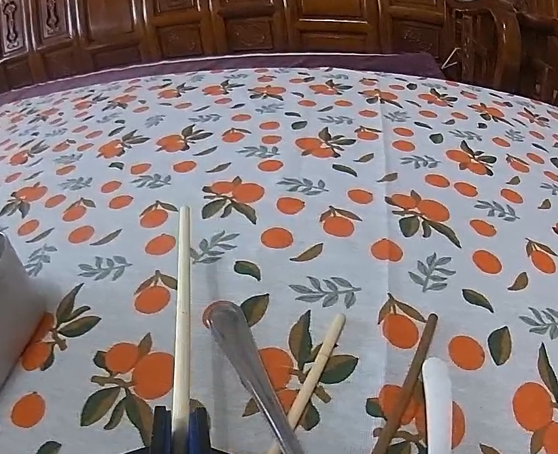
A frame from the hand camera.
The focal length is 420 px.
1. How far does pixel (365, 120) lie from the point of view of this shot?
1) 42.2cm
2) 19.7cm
1)
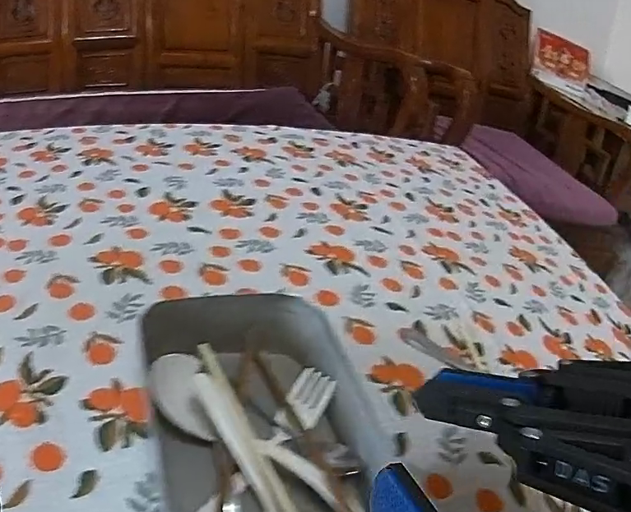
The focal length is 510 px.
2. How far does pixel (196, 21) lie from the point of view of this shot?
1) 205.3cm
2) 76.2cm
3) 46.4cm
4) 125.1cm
4)
